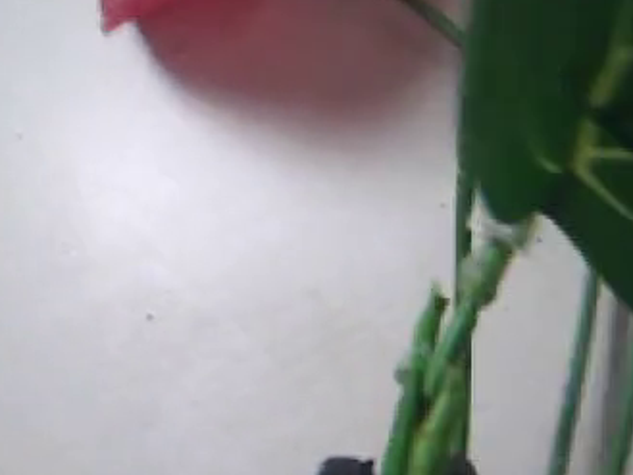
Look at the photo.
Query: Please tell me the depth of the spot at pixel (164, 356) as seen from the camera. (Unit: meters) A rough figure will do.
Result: ~0.19 m
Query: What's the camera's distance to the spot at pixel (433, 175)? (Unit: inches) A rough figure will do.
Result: ~7 in
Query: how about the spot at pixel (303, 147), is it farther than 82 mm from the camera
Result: yes
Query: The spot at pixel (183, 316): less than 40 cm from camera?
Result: yes
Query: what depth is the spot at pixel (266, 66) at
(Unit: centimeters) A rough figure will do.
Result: ~21 cm
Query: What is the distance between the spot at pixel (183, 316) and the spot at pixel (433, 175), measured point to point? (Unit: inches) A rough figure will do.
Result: ~2 in
